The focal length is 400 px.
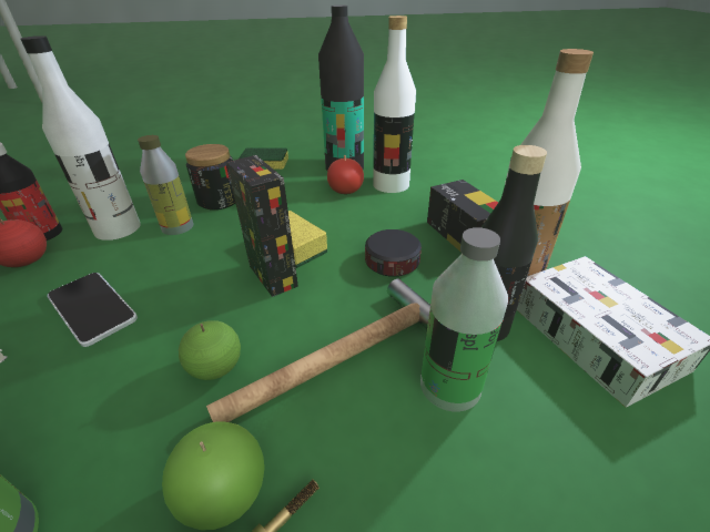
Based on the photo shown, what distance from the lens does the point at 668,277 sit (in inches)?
23.06

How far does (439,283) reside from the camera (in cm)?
35.8

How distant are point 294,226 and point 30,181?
434 millimetres

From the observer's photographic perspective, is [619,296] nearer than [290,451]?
No

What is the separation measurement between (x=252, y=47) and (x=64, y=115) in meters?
1.952

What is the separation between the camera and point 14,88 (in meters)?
1.570

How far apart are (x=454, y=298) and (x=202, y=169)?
1.817 feet

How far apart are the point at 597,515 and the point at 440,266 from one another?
356mm

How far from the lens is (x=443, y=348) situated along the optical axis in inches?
14.64

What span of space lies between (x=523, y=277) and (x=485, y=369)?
116 millimetres

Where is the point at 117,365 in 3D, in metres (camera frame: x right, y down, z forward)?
(-0.281, 0.117, 0.475)

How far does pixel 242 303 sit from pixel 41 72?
1.375 ft

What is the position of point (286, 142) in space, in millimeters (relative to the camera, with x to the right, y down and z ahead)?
(-178, -324, 1050)

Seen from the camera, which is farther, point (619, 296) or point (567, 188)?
point (619, 296)

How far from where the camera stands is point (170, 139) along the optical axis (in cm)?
108.5

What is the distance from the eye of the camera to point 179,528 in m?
0.336

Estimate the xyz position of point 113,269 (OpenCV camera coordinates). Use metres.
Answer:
(-0.375, 0.006, 0.623)

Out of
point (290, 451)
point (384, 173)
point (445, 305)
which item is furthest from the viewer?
point (384, 173)

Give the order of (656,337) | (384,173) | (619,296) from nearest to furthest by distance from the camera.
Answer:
(656,337)
(619,296)
(384,173)

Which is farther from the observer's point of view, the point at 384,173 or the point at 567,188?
the point at 384,173

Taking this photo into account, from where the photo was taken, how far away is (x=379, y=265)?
58.8 centimetres

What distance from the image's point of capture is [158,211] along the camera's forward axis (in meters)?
0.674

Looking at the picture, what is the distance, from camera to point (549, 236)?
1.590ft
